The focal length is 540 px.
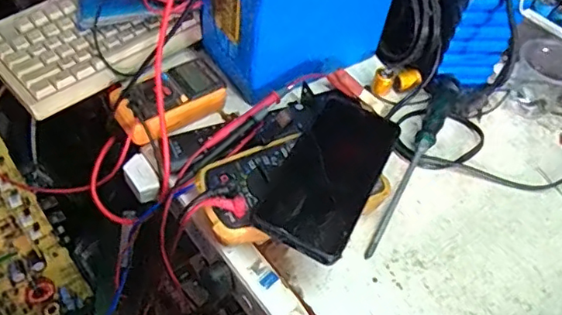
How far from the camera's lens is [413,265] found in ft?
1.62

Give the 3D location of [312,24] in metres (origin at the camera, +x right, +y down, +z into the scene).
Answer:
(0.031, -0.139, 0.560)

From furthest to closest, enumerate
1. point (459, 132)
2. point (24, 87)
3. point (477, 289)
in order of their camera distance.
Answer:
point (459, 132) → point (24, 87) → point (477, 289)

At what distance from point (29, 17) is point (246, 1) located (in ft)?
0.90

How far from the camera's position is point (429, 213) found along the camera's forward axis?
52.8 cm

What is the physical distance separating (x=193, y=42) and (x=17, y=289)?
42.7cm

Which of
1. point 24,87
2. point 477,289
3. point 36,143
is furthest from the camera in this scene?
point 36,143

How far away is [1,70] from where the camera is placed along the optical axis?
0.55 meters

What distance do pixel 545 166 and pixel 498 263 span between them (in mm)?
140

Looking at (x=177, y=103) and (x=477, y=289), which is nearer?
(x=477, y=289)

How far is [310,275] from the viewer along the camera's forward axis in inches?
18.59

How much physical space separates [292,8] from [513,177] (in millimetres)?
280

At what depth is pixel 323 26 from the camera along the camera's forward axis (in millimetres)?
572

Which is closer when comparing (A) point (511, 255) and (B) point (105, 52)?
(A) point (511, 255)

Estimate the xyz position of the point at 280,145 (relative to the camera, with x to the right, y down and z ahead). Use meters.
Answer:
(-0.002, -0.011, 0.506)

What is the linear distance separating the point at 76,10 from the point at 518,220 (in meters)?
0.52

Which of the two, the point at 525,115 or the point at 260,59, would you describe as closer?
the point at 260,59

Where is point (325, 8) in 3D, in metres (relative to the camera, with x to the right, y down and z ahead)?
(0.045, -0.153, 0.551)

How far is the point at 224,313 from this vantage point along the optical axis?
0.82 m

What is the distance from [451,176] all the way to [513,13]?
6.84 inches

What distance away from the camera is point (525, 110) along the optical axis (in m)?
0.63

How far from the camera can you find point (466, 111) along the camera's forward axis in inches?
23.88

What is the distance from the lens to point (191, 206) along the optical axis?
1.497 ft
